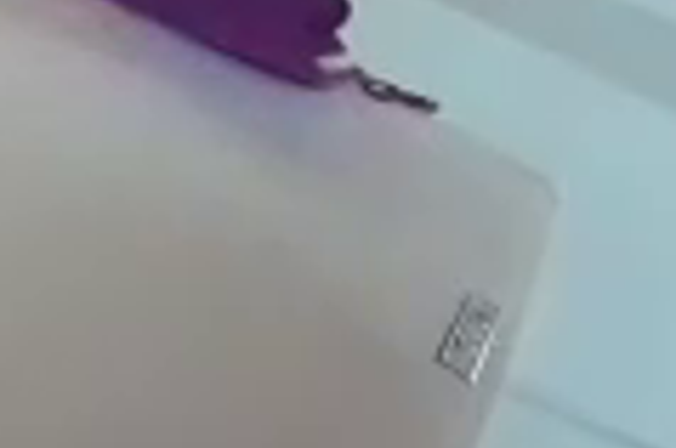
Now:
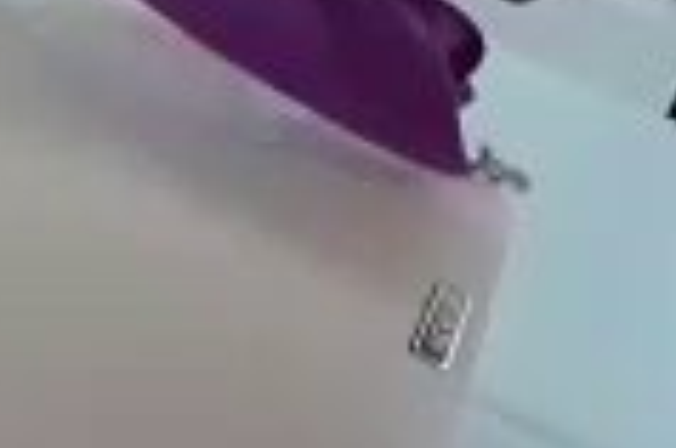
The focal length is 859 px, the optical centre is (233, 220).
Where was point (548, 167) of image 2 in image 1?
[587, 178]
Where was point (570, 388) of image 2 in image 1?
[600, 403]
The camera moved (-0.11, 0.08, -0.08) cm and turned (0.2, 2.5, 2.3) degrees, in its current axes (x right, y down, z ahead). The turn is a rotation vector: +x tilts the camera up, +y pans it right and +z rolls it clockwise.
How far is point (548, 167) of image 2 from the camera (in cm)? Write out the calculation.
Same point in image 1: (587, 178)
Lens distortion: too large to triangulate
Depth ≈ 54.0 cm
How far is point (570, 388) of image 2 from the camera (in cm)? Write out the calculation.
Same point in image 1: (600, 403)
Lens distortion: too large to triangulate
Depth ≈ 32.2 cm
